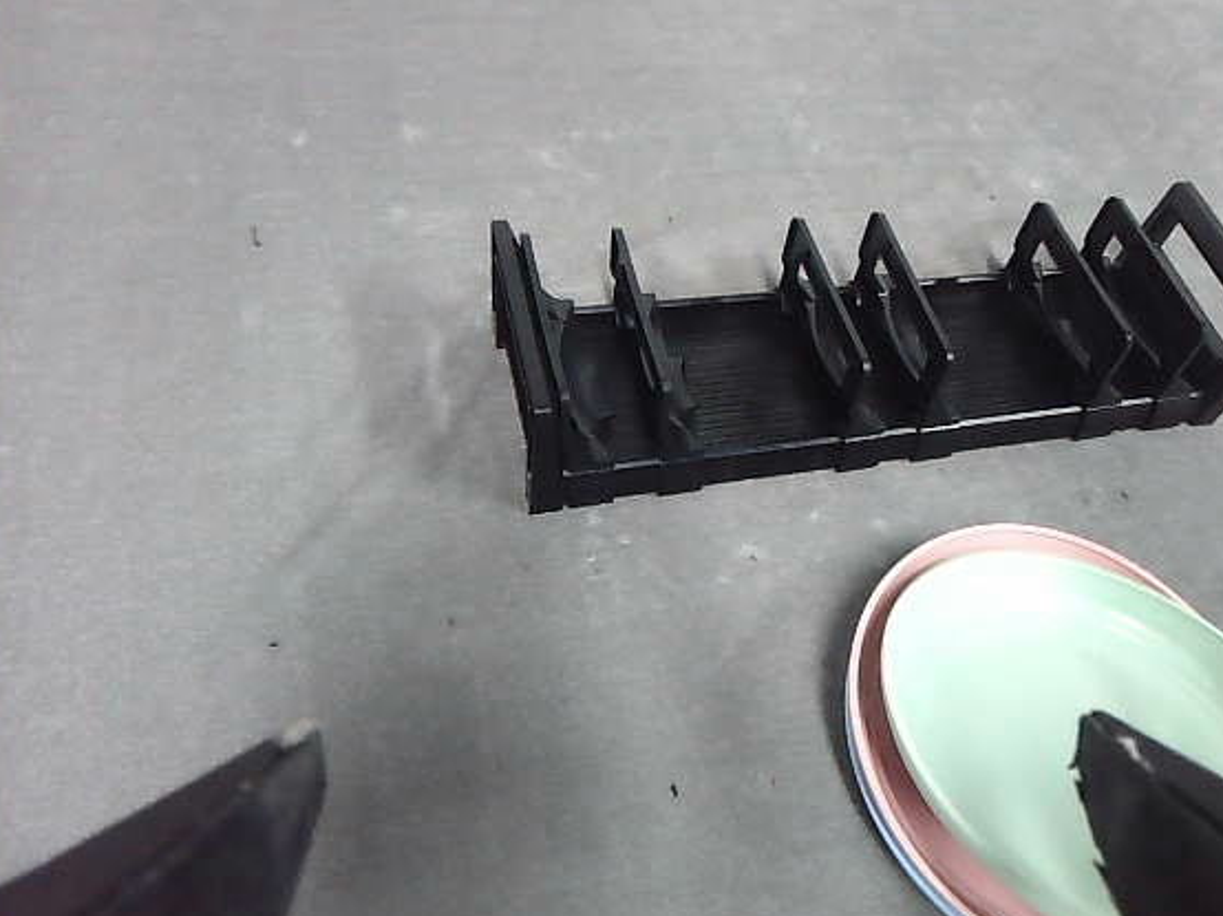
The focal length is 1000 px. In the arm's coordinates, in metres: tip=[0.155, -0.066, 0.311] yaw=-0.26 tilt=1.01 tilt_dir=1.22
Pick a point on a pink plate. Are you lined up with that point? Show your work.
Pink plate: at (959, 881)
Spot straight below the gripper: below the image
Error right in the image ≈ 0.140 m
Error up in the image ≈ 0.070 m
Image right, in the arm's axes = (cos(yaw), sin(yaw)) = (cos(-0.26), sin(-0.26)) = (0.966, -0.257)
Image up, in the arm's axes = (-sin(yaw), cos(yaw)) = (0.257, 0.966)
Move = error right × image right + error up × image up = 0.140 × (0.966, -0.257) + 0.070 × (0.257, 0.966) = (0.153, 0.032) m
Goal = tip + move = (0.155, -0.066) + (0.153, 0.032) = (0.308, -0.034) m
Length of the move = √(0.153² + 0.032²) = 0.156 m
Lined up (within 0.02 m)? 0.156 ≥ 0.02, so no
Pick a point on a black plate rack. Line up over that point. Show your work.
Black plate rack: at (787, 382)
Spot straight below the gripper: below the image
Error right in the image ≈ 0.084 m
Error up in the image ≈ 0.334 m
Image right, in the arm's axes = (cos(yaw), sin(yaw)) = (cos(-0.26), sin(-0.26)) = (0.966, -0.257)
Image up, in the arm's axes = (-sin(yaw), cos(yaw)) = (0.257, 0.966)
Move = error right × image right + error up × image up = 0.084 × (0.966, -0.257) + 0.334 × (0.257, 0.966) = (0.167, 0.301) m
Goal = tip + move = (0.155, -0.066) + (0.167, 0.301) = (0.322, 0.235) m
Length of the move = √(0.167² + 0.301²) = 0.344 m
Lined up before moving (within 0.02 m)? 0.344 ≥ 0.02, so no
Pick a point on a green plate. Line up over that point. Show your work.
Green plate: at (1003, 643)
Spot straight below the gripper: below the image
Error right in the image ≈ 0.173 m
Error up in the image ≈ 0.174 m
Image right, in the arm's axes = (cos(yaw), sin(yaw)) = (cos(-0.26), sin(-0.26)) = (0.966, -0.257)
Image up, in the arm's axes = (-sin(yaw), cos(yaw)) = (0.257, 0.966)
Move = error right × image right + error up × image up = 0.173 × (0.966, -0.257) + 0.174 × (0.257, 0.966) = (0.212, 0.124) m
Goal = tip + move = (0.155, -0.066) + (0.212, 0.124) = (0.367, 0.058) m
Length of the move = √(0.212² + 0.124²) = 0.246 m
Lined up before moving (within 0.02 m)? 0.246 ≥ 0.02, so no
